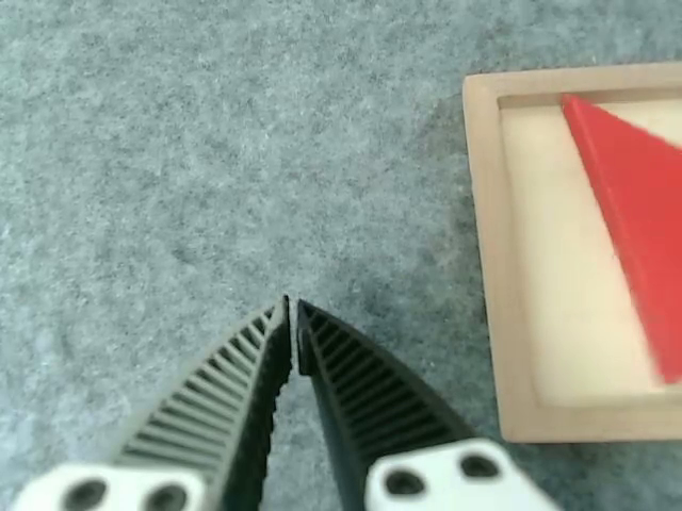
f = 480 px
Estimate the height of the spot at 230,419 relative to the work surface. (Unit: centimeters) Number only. 6.6
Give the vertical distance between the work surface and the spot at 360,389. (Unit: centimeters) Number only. 5.8
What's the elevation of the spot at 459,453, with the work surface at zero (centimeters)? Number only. 7.6
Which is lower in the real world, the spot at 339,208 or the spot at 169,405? spot at 339,208
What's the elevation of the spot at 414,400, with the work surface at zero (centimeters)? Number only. 6.2
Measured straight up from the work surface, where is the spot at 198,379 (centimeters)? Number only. 5.9
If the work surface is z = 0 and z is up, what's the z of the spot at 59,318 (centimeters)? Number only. 0.0
